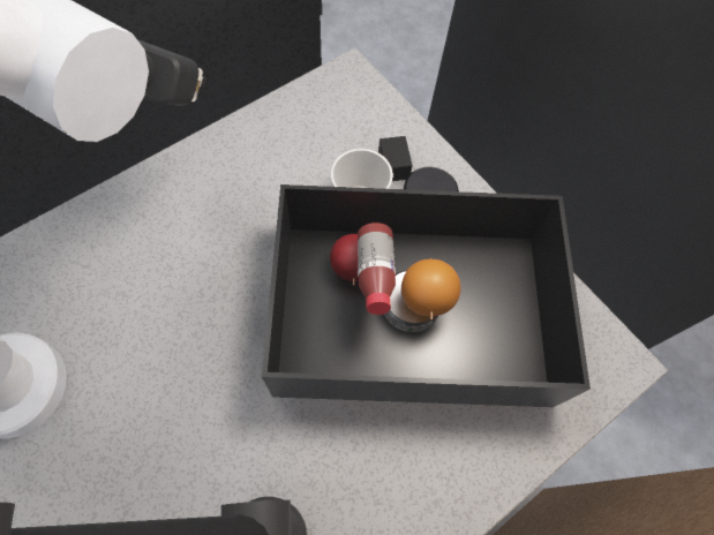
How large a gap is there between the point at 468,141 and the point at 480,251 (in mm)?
579

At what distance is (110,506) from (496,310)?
571 millimetres

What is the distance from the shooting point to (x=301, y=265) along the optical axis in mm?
823

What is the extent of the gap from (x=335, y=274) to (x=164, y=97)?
34.2 cm

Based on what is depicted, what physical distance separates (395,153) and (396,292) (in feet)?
0.757

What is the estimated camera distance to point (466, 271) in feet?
2.719

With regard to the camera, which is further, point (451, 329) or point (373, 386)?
point (451, 329)

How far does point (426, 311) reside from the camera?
0.717 m

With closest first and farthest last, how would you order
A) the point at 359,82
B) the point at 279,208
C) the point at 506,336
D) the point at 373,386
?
the point at 373,386 → the point at 279,208 → the point at 506,336 → the point at 359,82

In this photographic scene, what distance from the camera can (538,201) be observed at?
2.472 ft

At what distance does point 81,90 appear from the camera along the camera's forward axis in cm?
44.9

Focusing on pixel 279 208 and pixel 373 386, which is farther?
pixel 279 208

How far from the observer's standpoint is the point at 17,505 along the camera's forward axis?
0.682 meters

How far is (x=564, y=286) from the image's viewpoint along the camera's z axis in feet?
2.351

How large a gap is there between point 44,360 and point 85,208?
25.1cm

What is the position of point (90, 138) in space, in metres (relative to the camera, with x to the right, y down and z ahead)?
(-0.234, -0.113, 0.485)

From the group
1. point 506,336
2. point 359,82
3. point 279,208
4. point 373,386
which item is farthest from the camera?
point 359,82

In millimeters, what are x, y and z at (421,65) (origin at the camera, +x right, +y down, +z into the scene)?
(248, -774, 2119)

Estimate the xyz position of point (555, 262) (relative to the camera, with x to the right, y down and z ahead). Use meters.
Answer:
(0.268, -0.007, 0.751)

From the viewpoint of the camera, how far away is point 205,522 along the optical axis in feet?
1.535

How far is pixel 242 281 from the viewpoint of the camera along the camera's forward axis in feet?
2.667

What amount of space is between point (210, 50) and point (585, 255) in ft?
2.857
